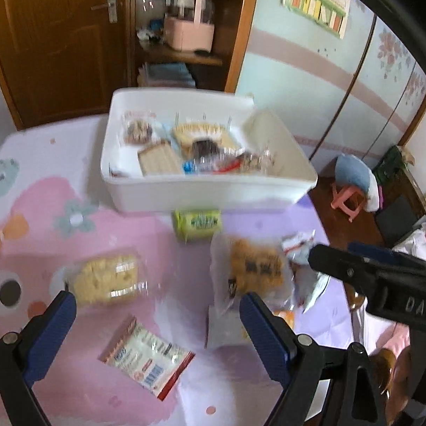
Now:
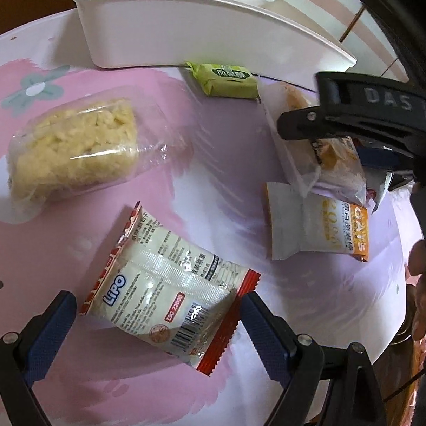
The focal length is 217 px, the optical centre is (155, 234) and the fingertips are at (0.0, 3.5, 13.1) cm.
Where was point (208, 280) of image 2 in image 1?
[165, 355]
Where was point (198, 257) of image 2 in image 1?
[160, 344]
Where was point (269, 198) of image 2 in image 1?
[209, 315]
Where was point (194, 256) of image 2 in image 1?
[158, 343]
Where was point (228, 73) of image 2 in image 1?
[201, 223]
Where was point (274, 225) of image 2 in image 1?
[209, 330]
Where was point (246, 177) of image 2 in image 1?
[197, 302]
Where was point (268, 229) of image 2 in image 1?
[206, 332]
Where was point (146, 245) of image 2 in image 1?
[136, 336]
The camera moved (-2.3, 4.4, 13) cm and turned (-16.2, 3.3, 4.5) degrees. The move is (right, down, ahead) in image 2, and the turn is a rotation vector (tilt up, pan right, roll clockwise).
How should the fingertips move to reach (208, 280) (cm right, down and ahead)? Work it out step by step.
In image 1: (165, 355)
Lens distortion: large, but it has little effect on this depth
Corrected for the turn = (165, 355) rotated by (16.2, -3.3, -4.5) degrees = (158, 283)
Shift in x = 158 - 208 = -50 px
Pixels from centre = 158 - 155 = 3 px
Depth = (focal length * move right - pixels from centre * move ahead) / shift = (217 * (-2.3) - 3 * 13) / (-50) = (-499.1 - 39) / (-50) = -538.1 / (-50) = 10.8 cm
Right of the camera: about 2.8 cm
Down from the camera: about 2.4 cm
From the fingertips = (right, down, depth) - fingertips = (2.8, 2.4, 10.8) - (0.0, 3.5, 13.1) = (2.8, -1.1, -2.3) cm
If I closed now, would that point be between the fingertips? maybe
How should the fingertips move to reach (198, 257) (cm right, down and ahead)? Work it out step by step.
In image 1: (160, 344)
Lens distortion: large, but it has little effect on this depth
Corrected for the turn = (160, 344) rotated by (16.2, -3.3, -4.5) degrees = (153, 275)
Shift in x = 153 - 198 = -45 px
Pixels from centre = 153 - 155 = -2 px
Depth = (focal length * move right - pixels from centre * move ahead) / shift = (217 * (-2.3) - (-2) * 13) / (-45) = (-499.1 - (-26)) / (-45) = -473.1 / (-45) = 10.5 cm
Right of the camera = (x - centre x) * depth / focal length = (198 - 155) * 10.5 / 217 = 2.1 cm
Down from the camera = (y - centre y) * depth / focal length = (257 - 234) * 10.5 / 217 = 1.1 cm
From the fingertips = (right, down, depth) - fingertips = (2.1, 1.1, 10.5) - (0.0, 3.5, 13.1) = (2.1, -2.4, -2.6) cm
If I closed now, would that point be between the fingertips? no
